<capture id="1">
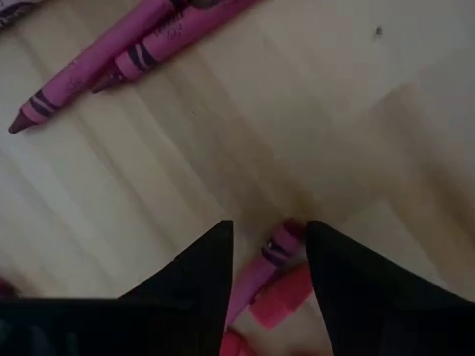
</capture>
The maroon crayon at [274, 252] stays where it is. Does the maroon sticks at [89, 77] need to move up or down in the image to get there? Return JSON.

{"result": "down"}

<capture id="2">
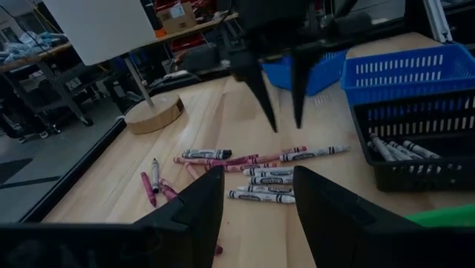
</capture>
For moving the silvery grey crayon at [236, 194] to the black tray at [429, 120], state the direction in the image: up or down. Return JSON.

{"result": "up"}

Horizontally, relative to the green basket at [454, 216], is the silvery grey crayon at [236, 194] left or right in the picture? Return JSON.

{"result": "left"}

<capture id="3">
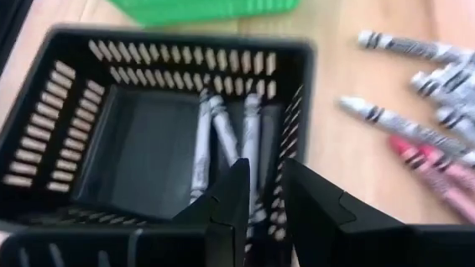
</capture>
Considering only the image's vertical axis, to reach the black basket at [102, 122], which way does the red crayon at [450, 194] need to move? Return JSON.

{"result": "up"}

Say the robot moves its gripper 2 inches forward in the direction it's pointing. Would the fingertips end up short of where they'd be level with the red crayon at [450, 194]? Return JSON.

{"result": false}

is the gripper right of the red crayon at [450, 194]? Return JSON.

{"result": false}

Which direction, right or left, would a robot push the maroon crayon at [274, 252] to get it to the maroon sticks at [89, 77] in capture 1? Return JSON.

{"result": "left"}

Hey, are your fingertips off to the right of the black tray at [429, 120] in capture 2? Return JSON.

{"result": false}

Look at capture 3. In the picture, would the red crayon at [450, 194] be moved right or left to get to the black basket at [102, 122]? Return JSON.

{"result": "left"}

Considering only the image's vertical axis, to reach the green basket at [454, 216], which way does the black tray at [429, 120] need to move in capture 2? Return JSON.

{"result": "down"}

